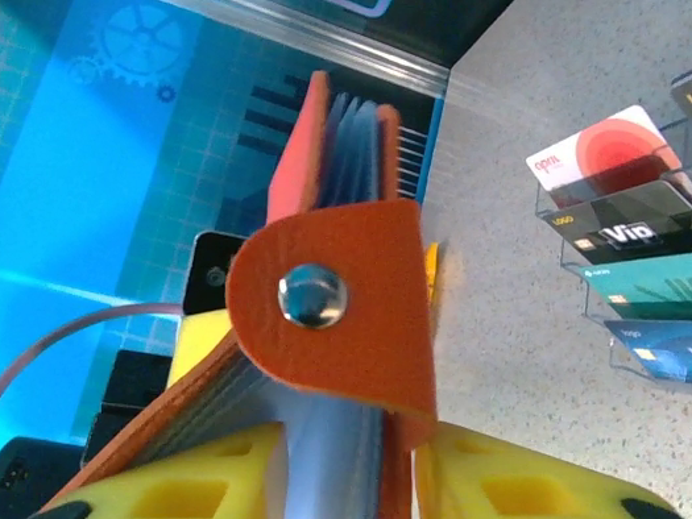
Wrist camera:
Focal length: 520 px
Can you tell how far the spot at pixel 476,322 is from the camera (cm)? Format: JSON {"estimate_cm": 53.4}
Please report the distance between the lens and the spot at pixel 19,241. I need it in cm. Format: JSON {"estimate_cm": 72.7}
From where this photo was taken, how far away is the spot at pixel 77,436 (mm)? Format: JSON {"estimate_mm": 696}
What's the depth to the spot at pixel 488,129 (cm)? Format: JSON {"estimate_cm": 64.0}
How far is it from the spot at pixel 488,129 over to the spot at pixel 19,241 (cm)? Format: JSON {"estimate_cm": 66.3}
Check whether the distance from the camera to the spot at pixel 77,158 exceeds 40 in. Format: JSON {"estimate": false}
